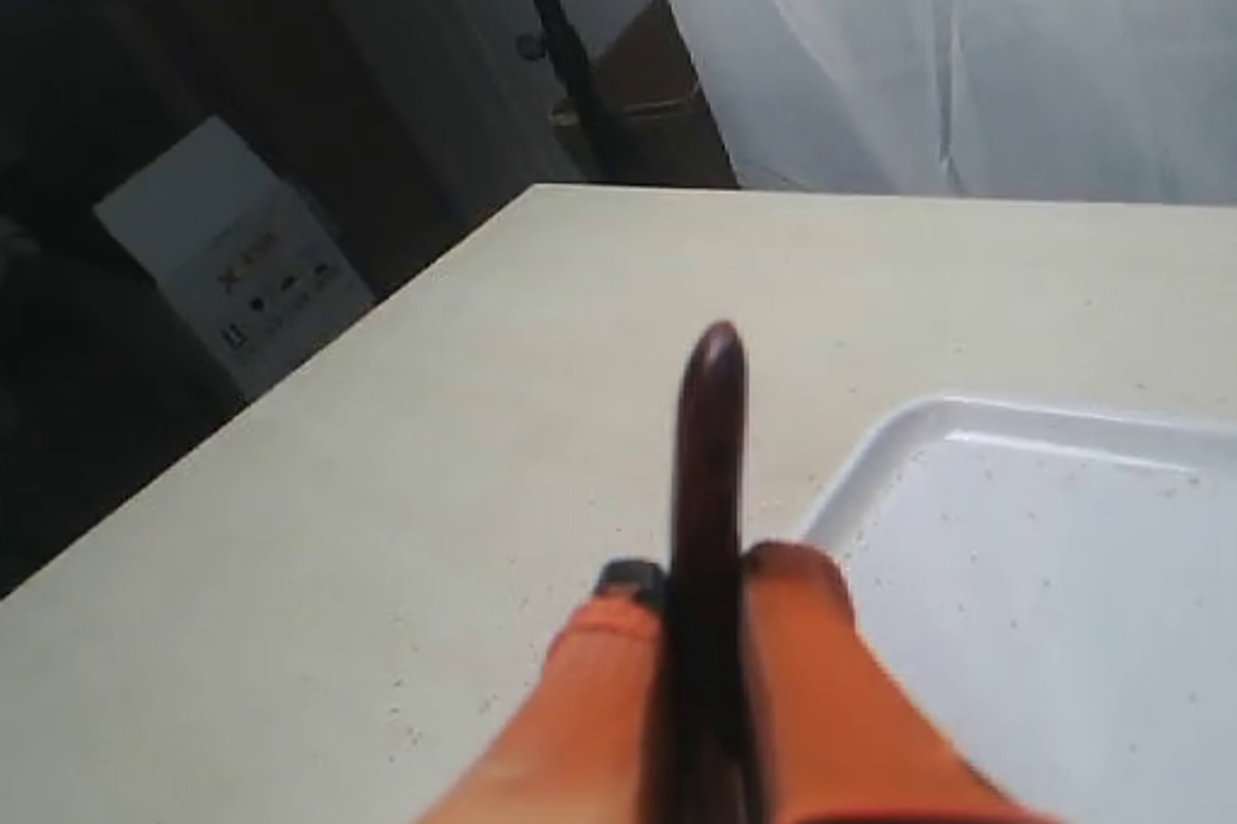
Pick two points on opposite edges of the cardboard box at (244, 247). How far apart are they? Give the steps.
Actual size ≈ 21.0 cm
Opposite edges: (172, 306), (303, 200)
Apparent size = √((303 − 172)² + (306 − 200)²) = 169 px
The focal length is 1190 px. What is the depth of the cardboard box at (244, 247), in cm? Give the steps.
Distance = focal length × actual size ÷ apparent size = 1190 × 21.0 ÷ 169 = 147.9 cm
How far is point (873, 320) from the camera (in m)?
0.553
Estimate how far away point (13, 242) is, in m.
1.468
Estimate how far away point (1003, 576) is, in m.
0.395
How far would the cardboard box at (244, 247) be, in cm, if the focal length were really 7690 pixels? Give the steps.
Distance = focal length × actual size ÷ apparent size = 7690 × 21.0 ÷ 169 = 955.6 cm
